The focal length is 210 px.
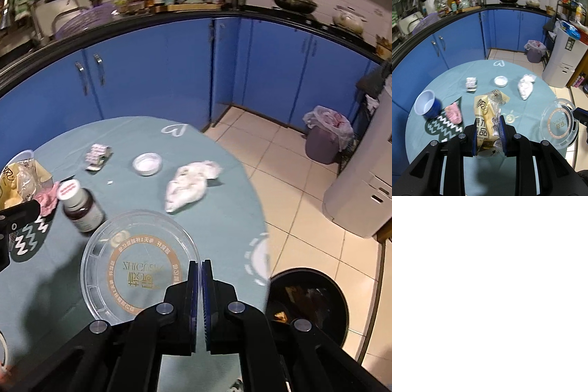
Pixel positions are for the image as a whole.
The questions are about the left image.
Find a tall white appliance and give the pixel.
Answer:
(382,171)

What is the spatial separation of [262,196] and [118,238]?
982 millimetres

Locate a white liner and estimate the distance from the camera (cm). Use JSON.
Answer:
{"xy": [345, 130], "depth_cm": 100.2}

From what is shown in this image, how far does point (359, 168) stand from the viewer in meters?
0.706

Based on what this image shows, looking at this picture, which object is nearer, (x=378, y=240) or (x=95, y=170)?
(x=95, y=170)

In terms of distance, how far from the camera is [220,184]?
0.974 ft

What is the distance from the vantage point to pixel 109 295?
131 millimetres

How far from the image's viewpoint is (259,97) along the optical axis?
138.0cm

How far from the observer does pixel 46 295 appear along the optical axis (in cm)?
19.8

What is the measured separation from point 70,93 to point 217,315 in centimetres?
63.1

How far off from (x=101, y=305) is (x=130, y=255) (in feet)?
0.146

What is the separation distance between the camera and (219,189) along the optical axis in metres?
0.292

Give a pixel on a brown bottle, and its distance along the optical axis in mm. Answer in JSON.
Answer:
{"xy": [82, 209], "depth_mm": 221}

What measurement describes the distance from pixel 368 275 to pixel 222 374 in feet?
3.462

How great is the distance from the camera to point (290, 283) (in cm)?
40.4

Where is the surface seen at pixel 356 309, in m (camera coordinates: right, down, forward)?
(0.740, 0.498, 0.659)

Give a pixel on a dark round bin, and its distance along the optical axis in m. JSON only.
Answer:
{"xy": [306, 299], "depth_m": 0.421}

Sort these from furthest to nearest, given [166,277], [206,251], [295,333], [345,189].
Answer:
[345,189], [206,251], [166,277], [295,333]

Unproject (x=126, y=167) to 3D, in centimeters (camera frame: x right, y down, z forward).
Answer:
(-11.1, -4.6, 32.6)

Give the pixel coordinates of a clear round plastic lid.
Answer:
(140, 264)

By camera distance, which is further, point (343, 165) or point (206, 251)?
point (343, 165)

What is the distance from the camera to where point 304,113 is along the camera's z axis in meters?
1.260
